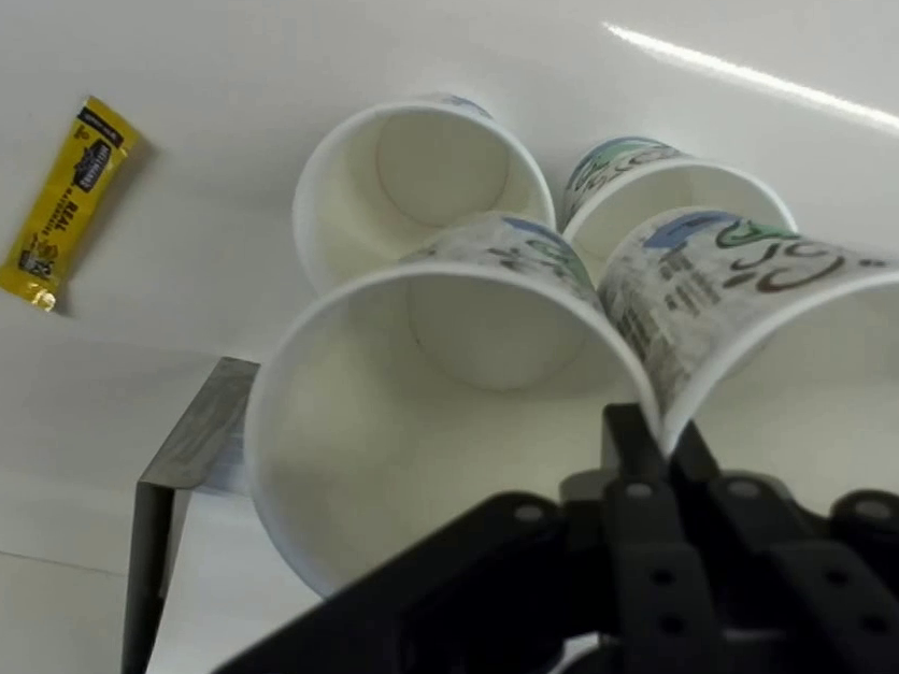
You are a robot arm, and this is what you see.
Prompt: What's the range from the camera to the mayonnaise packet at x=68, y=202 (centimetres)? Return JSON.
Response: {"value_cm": 36.3}

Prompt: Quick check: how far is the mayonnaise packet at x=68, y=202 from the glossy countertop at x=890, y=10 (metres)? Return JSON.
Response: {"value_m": 0.375}

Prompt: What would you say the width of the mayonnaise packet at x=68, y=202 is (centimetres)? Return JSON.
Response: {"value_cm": 2.7}

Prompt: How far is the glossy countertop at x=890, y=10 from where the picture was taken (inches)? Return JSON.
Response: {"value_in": 13.3}

